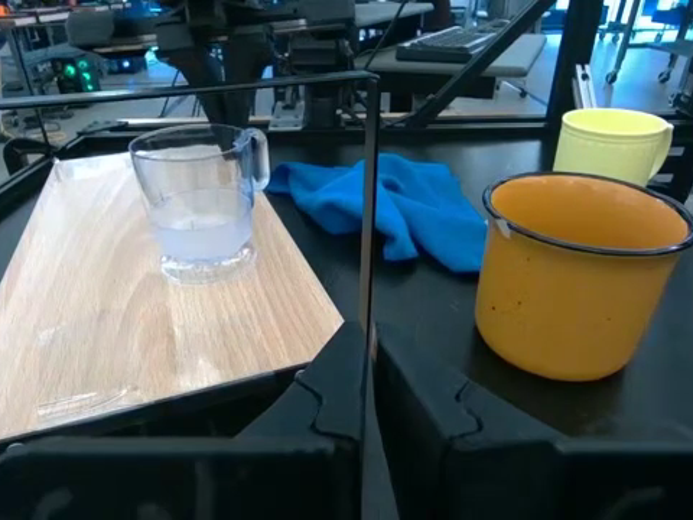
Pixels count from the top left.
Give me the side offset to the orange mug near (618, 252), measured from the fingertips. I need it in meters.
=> right by 0.136 m
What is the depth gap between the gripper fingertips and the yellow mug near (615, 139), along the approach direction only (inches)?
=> 13.0 in
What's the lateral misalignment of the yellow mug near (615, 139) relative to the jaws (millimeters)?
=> right by 246 mm
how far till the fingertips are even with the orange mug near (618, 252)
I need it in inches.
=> 4.9 in
